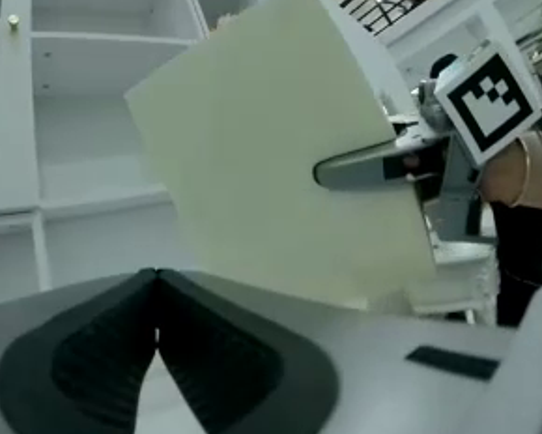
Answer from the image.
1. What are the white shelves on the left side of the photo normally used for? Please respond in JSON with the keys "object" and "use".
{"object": "white shelves", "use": "storing or displaying items"}
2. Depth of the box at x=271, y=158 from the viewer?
Depth: 27.7 cm.
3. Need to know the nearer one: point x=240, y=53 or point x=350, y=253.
That would be point x=240, y=53.
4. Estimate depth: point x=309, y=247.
About 31.4 cm.
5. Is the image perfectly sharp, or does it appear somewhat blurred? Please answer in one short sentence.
The image appears somewhat blurred.
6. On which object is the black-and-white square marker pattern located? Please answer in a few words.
On a white cube-shaped object.
